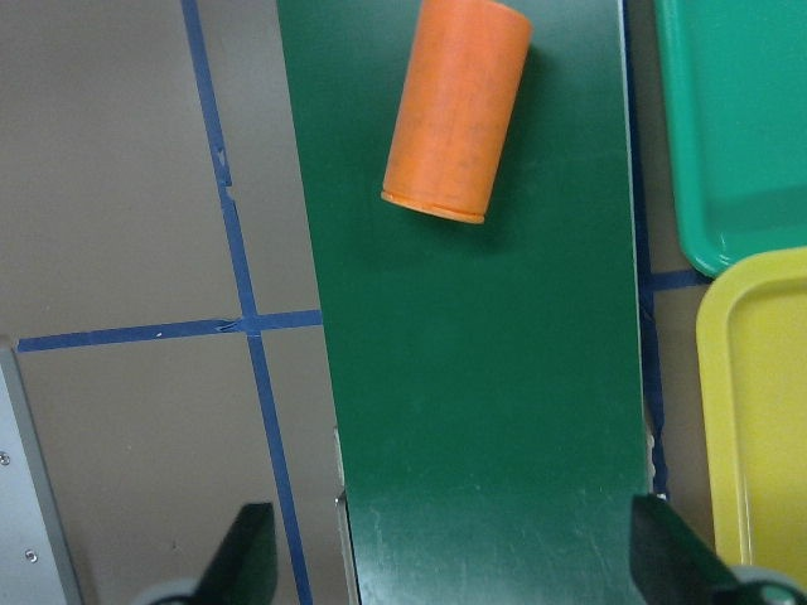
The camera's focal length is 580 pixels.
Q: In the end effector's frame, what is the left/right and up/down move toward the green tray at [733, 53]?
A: right by 0.153 meters, then up by 0.172 meters
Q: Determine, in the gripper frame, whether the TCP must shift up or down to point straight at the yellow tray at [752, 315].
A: up
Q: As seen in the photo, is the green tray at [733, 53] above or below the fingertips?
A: above
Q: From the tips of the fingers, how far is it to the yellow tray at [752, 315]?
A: 0.239 meters
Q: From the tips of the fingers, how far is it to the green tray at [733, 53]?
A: 0.273 meters
